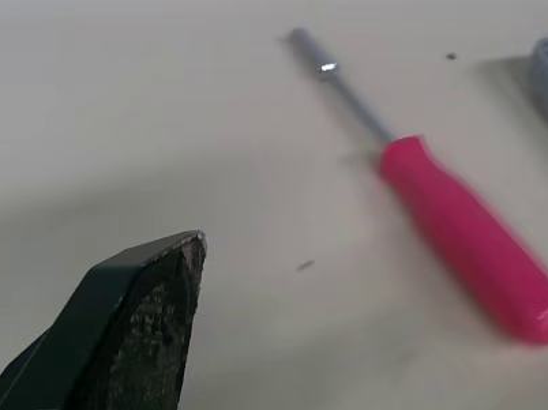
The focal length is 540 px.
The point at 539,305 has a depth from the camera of 15 centimeters.
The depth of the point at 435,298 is 17 centimeters.
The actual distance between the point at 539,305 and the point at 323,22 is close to 18 centimeters.
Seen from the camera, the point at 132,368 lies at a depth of 7 centimeters.
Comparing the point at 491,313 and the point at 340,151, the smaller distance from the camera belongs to the point at 491,313.
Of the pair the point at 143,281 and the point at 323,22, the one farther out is the point at 323,22.
